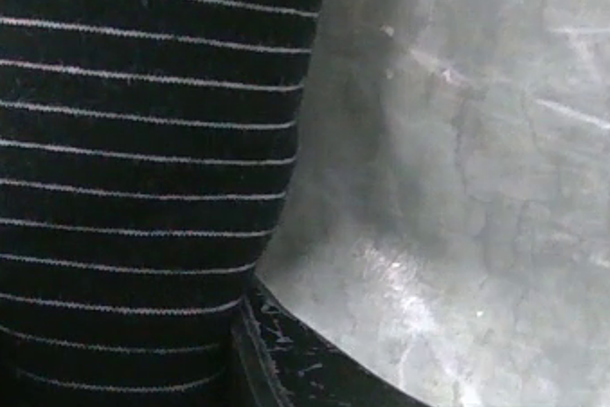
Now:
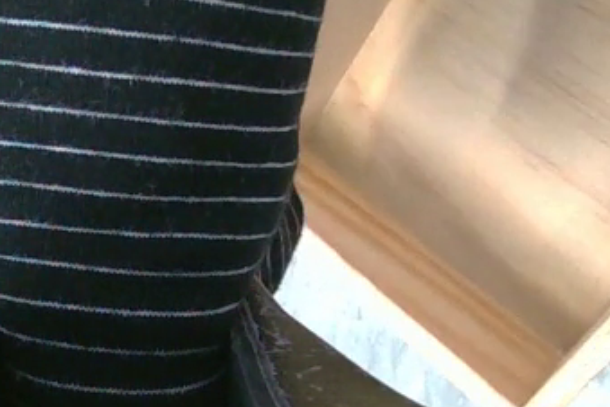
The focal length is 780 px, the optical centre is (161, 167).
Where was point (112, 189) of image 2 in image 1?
moved
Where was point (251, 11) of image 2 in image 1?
moved
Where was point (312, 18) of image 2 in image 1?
on the gripper
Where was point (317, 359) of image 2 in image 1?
on the gripper
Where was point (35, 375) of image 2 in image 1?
on the gripper
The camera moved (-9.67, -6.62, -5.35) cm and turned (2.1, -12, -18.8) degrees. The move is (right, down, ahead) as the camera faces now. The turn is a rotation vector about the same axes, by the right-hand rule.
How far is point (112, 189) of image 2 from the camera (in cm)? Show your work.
Same point in image 1: it moved, so can't triangulate
Depth ≈ 9.7 cm
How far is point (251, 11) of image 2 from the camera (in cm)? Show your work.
Same point in image 1: it moved, so can't triangulate
Depth ≈ 9.4 cm
